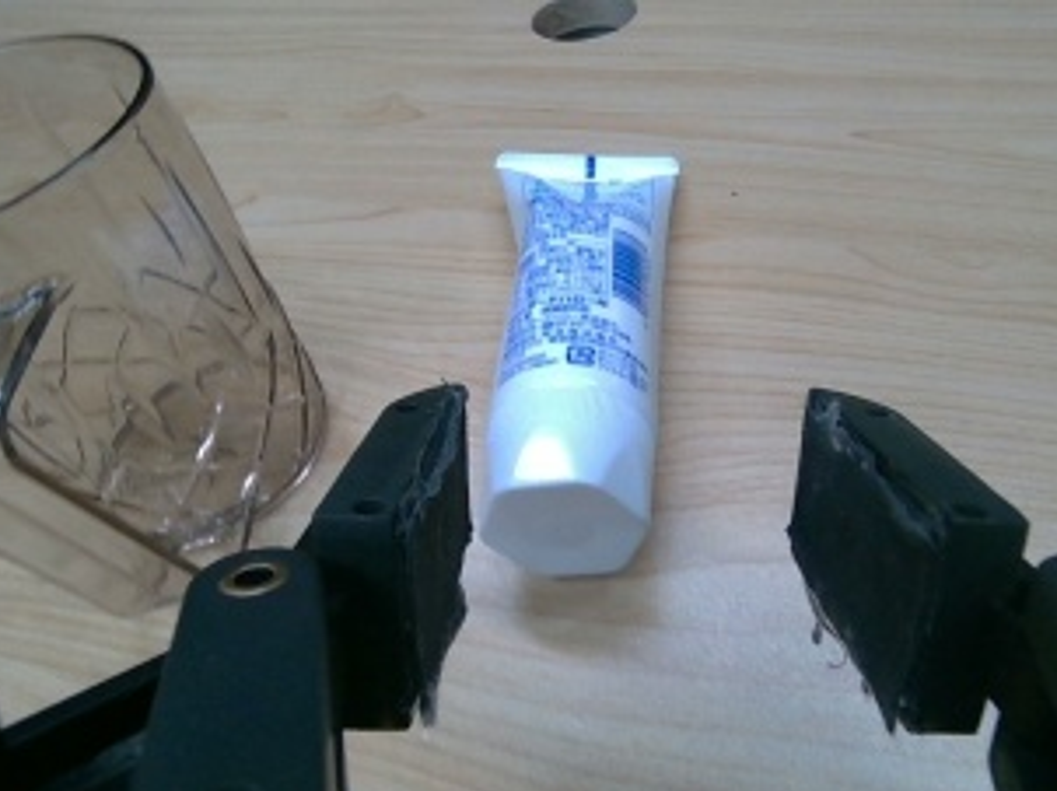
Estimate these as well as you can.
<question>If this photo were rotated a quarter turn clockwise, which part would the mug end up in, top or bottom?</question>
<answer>top</answer>
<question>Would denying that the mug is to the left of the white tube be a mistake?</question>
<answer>yes</answer>
